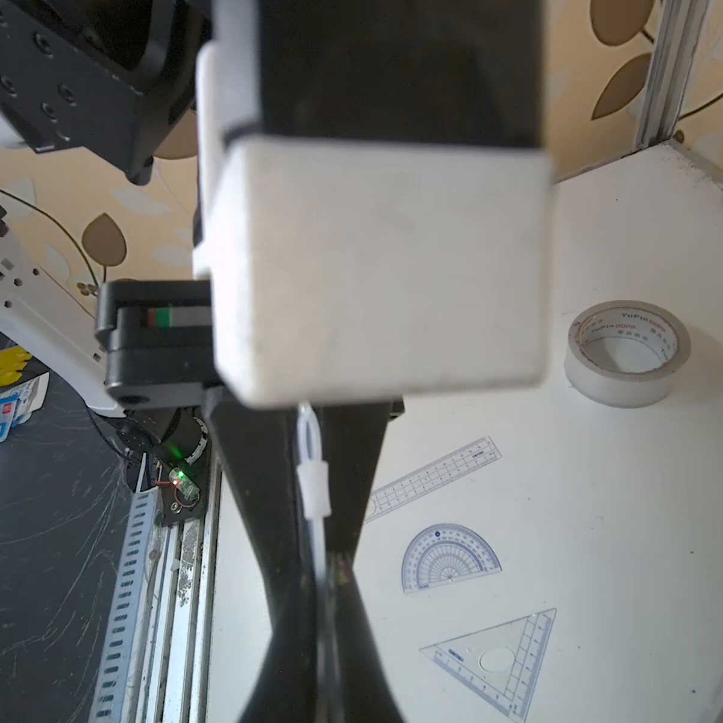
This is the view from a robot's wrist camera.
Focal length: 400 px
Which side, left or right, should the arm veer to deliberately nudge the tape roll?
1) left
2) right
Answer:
2) right
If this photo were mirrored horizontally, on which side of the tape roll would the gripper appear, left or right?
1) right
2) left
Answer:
1) right
